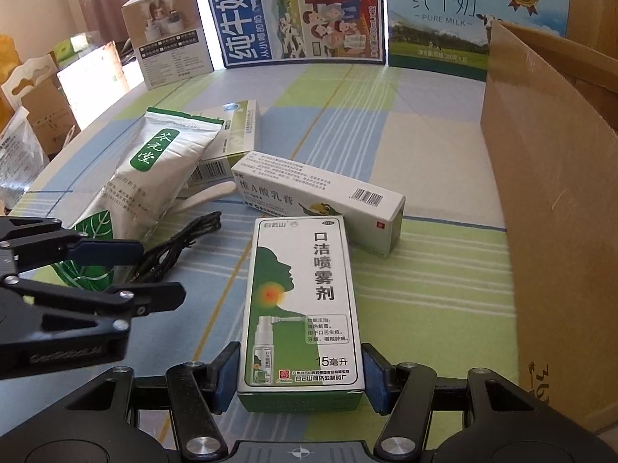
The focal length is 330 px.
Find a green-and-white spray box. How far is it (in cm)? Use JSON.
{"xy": [302, 361], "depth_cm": 12.6}
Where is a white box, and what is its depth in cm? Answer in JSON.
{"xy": [279, 186], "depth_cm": 22.1}
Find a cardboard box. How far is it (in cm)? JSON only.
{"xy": [164, 24], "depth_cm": 41.3}
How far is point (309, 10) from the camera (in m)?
0.389
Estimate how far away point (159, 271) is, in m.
0.218
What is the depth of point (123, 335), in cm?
12.6
